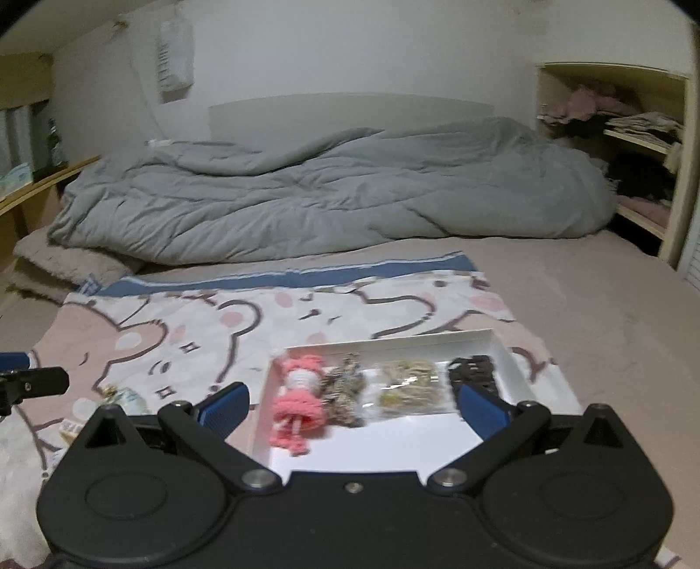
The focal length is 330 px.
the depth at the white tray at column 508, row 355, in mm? Approx. 400 mm.
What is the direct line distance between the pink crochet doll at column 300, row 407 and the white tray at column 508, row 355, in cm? Approx. 28 cm.
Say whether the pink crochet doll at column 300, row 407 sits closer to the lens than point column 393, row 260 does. Yes.
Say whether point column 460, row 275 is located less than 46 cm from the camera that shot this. No.
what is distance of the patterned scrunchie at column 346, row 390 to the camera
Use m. Approx. 0.38 m.
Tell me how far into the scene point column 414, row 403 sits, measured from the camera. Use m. Approx. 0.38 m.
